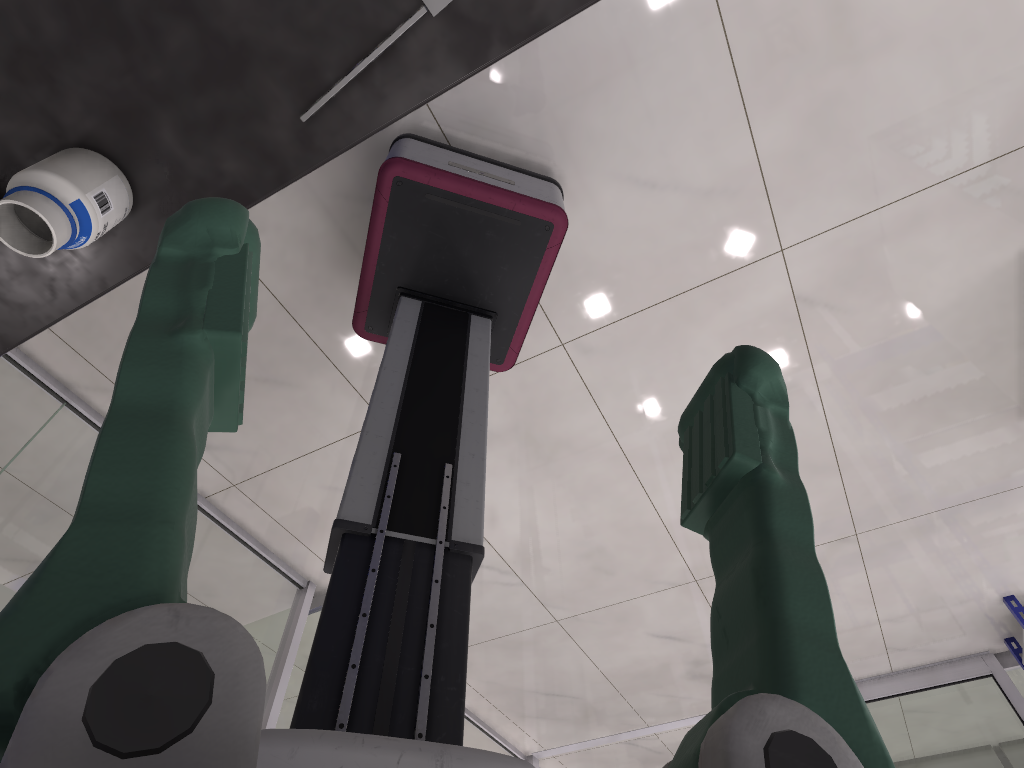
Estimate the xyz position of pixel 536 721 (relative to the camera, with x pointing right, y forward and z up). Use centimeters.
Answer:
(12.7, 306.7, -174.9)

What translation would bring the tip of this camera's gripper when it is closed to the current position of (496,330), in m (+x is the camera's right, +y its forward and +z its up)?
(-0.031, 1.196, 0.108)

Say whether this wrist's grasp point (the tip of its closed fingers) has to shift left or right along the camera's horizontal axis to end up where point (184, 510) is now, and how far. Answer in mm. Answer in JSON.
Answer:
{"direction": "left", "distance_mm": 34}

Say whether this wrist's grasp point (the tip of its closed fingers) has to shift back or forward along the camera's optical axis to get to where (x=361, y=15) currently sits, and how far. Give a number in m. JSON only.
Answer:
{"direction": "forward", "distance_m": 0.309}

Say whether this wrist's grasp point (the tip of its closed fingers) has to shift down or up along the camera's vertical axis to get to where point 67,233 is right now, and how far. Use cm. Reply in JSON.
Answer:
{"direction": "up", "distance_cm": 10.5}

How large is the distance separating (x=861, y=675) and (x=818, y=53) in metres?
2.794

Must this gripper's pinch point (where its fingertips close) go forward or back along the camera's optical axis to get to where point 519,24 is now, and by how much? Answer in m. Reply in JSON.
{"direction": "forward", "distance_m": 0.314}

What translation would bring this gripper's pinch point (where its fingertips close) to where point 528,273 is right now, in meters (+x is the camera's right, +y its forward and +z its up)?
(0.039, 1.111, 0.220)

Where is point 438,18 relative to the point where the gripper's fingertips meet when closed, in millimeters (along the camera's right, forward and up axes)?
(-51, 311, 263)

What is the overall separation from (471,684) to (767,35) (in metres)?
2.777

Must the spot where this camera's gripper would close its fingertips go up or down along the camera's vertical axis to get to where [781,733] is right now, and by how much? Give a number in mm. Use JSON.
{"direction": "down", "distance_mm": 50}

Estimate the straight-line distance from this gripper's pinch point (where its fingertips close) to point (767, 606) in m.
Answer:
0.078

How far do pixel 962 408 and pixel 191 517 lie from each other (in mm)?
2229

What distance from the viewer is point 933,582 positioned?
2.349m

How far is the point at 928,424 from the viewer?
1.838m

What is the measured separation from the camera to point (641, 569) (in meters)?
2.279

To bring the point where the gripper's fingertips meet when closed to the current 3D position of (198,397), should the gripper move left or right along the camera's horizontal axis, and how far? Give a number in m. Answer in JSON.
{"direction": "left", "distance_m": 0.040}

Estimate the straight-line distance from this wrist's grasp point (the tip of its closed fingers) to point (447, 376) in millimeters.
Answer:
958

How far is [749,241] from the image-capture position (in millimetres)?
1464

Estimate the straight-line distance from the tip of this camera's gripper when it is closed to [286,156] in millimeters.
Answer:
455
